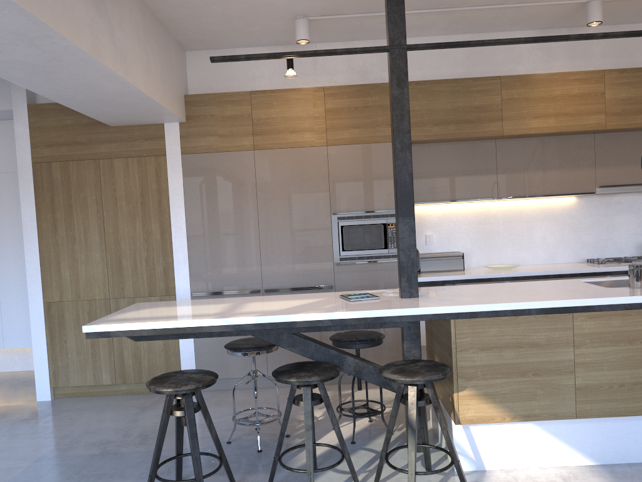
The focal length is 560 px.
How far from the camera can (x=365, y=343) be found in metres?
3.42

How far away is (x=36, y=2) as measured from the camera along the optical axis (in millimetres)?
2225

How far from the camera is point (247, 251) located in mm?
4605

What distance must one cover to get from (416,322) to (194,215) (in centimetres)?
224

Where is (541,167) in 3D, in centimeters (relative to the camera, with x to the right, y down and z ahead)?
(188, -70, 474)

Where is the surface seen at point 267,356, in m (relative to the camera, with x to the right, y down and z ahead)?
(-0.45, 0.89, 4.64)

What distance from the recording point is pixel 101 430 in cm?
390

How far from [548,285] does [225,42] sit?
3.09 metres

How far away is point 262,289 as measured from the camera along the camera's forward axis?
4.62 metres

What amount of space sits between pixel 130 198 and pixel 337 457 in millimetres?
2705

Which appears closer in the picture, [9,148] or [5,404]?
[5,404]

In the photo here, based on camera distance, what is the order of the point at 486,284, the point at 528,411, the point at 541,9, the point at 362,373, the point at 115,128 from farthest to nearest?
the point at 115,128 → the point at 541,9 → the point at 486,284 → the point at 362,373 → the point at 528,411

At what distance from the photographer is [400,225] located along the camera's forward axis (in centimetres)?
318

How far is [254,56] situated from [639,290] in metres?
2.46

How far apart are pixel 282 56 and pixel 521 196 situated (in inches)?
102

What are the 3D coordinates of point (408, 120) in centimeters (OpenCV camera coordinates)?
(49, -73, 314)

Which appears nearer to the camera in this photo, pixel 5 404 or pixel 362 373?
pixel 362 373

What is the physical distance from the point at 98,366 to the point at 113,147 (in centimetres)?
183

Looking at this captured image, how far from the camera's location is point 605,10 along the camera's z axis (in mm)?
4276

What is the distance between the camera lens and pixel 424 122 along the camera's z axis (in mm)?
4534

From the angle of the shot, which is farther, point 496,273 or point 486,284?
point 496,273

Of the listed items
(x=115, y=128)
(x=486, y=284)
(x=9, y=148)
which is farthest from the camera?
(x=9, y=148)

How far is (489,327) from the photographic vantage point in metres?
2.85
